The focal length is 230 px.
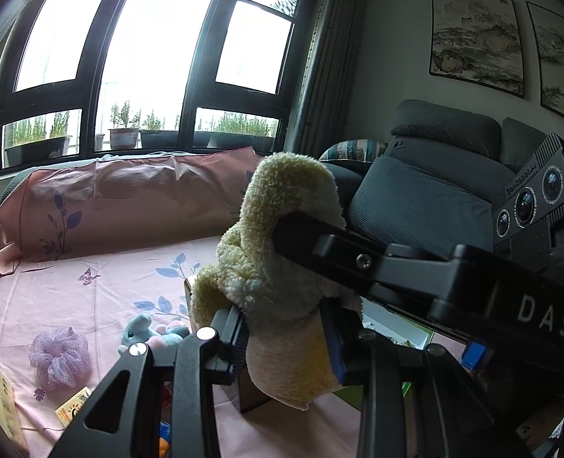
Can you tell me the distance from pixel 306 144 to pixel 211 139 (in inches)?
22.68

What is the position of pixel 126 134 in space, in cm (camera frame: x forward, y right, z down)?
(100.4, -86.4, -52.3)

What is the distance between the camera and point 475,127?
26.66 inches

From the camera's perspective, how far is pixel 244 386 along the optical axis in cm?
18.4

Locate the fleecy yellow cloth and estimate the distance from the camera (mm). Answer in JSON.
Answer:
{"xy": [286, 287], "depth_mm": 94}

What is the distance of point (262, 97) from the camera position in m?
1.296

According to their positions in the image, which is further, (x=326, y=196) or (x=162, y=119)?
(x=162, y=119)

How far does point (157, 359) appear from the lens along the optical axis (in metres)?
0.063

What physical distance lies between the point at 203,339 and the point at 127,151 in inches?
53.12

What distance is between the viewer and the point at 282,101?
138.4 cm

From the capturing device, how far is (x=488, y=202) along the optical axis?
24.19 inches

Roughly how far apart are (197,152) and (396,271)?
1346mm

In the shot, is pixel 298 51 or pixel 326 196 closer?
pixel 326 196

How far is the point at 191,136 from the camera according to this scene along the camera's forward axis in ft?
3.815

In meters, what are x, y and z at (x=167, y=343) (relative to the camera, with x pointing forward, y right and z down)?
(0.219, -0.131, 0.128)

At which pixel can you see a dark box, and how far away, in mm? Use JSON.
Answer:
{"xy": [252, 397], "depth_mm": 205}

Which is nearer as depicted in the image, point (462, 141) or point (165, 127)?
point (462, 141)

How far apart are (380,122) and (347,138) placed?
27.1cm

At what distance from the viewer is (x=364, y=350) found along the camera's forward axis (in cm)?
6.8
